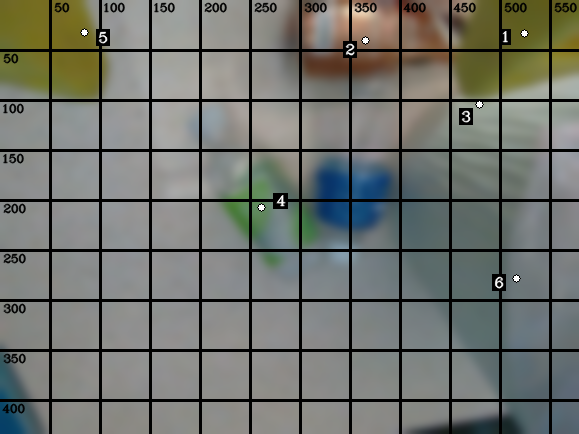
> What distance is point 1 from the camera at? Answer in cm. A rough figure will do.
7 cm
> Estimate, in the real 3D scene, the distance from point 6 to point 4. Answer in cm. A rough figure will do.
18 cm
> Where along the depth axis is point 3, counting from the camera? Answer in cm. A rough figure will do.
26 cm
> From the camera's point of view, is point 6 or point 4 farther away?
Point 4
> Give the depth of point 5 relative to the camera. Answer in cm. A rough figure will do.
8 cm
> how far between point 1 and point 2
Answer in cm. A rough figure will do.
20 cm
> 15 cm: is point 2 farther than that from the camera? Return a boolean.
True
